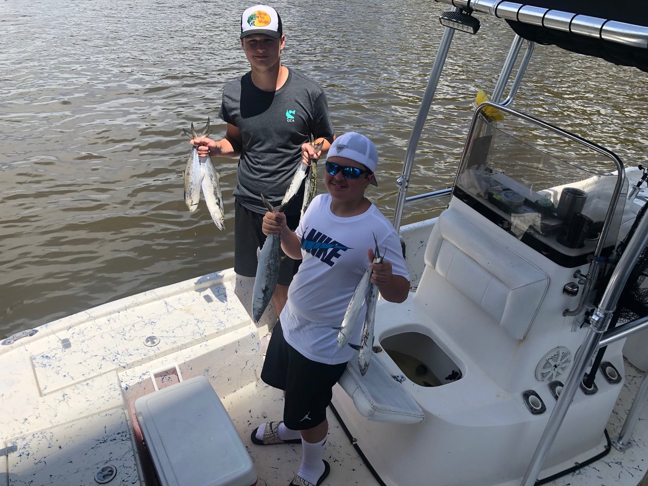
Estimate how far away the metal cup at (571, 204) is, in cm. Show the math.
Edge pixels: (576, 187), (565, 221)
Real span ≈ 17.4 cm
Span in the image = √((576 - 565)² + (221 - 187)²) = 36 px
Focal length ≈ 460 px
Distance = focal length × real span / span in the image = 460 × 17.4 / 36 = 222.3 cm
